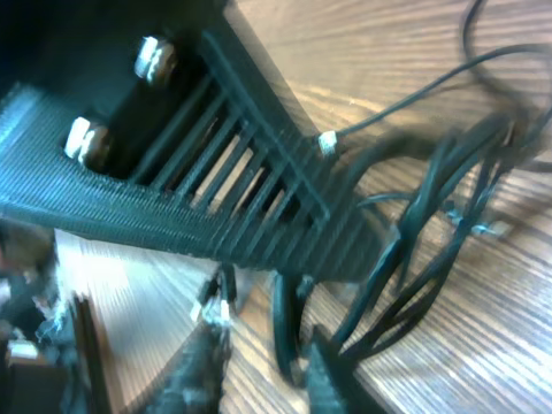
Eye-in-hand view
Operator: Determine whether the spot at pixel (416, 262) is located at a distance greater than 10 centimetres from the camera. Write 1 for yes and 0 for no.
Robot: 1
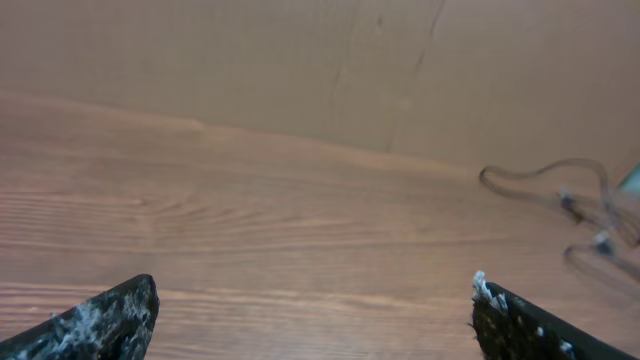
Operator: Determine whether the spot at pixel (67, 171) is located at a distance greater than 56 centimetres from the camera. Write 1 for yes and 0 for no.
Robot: 0
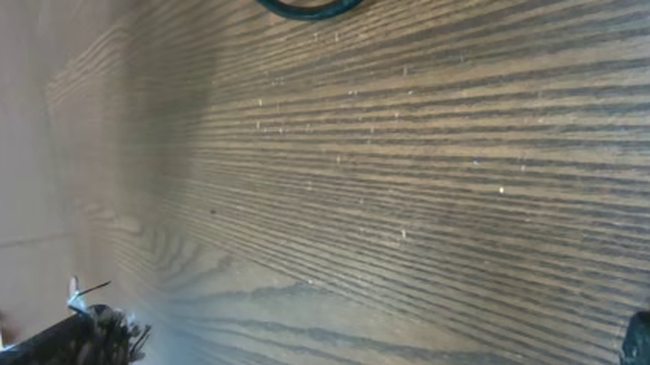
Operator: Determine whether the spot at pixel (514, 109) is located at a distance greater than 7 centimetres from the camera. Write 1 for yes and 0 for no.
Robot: 1
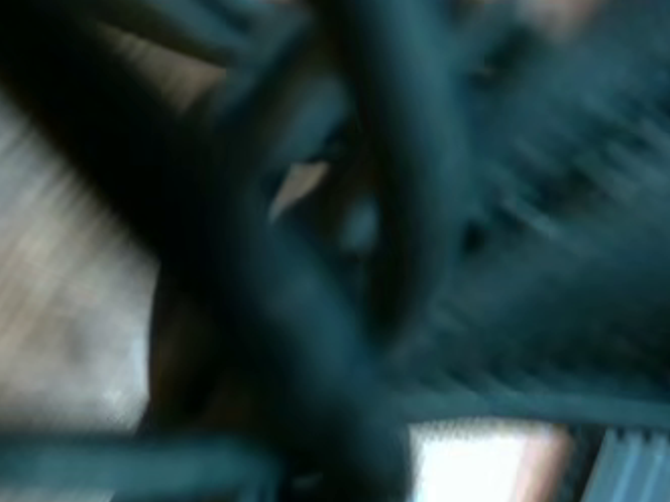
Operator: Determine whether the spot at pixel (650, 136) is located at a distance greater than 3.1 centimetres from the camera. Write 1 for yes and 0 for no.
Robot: 1
